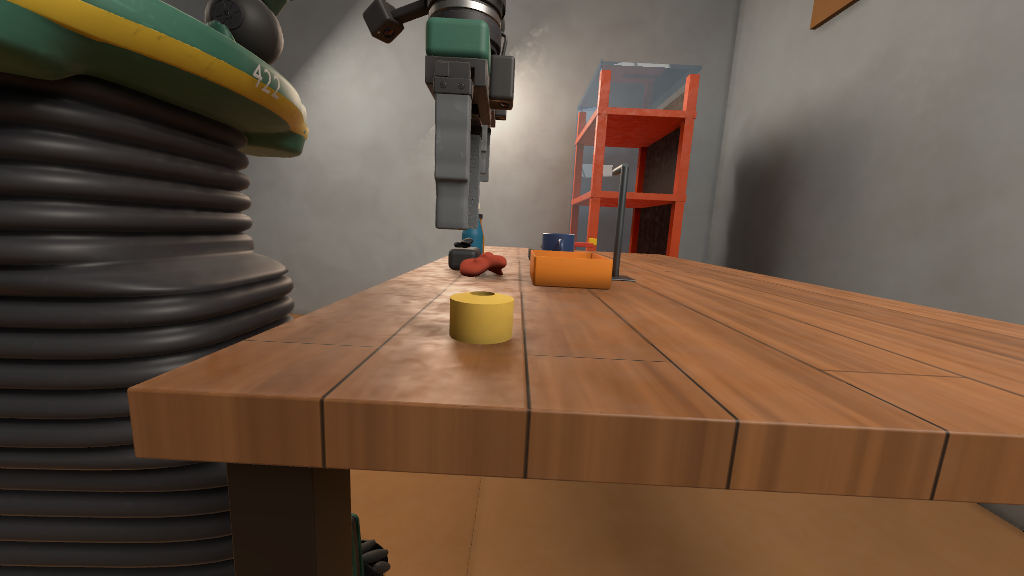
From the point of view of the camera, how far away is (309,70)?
9.430ft

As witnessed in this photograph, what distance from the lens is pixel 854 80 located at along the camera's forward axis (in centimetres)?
177.1

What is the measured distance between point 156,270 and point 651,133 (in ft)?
8.101

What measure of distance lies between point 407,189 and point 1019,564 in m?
3.339

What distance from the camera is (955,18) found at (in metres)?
1.365

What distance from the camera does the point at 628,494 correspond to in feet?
3.923

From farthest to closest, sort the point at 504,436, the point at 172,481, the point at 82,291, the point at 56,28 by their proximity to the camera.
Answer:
the point at 172,481 → the point at 82,291 → the point at 56,28 → the point at 504,436

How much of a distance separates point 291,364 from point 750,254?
9.307ft

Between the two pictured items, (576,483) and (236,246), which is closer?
(236,246)

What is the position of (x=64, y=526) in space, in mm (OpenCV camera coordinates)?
(-508, 271, 426)

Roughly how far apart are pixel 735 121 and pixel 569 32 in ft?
4.560

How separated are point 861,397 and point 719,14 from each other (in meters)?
3.518

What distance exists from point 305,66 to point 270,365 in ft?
11.293

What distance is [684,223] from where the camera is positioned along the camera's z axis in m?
3.018

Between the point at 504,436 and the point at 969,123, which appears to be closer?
the point at 504,436

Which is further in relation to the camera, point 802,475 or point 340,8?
point 340,8

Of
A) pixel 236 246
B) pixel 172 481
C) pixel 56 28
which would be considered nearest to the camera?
pixel 56 28

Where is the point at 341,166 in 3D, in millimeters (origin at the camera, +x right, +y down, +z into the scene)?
(-1356, -966, 2986)

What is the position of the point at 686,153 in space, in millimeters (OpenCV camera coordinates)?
(936, -721, 2014)

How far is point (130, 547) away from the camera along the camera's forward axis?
437mm

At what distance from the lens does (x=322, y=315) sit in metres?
0.401

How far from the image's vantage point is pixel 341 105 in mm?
2912

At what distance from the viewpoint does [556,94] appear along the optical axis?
2.876m
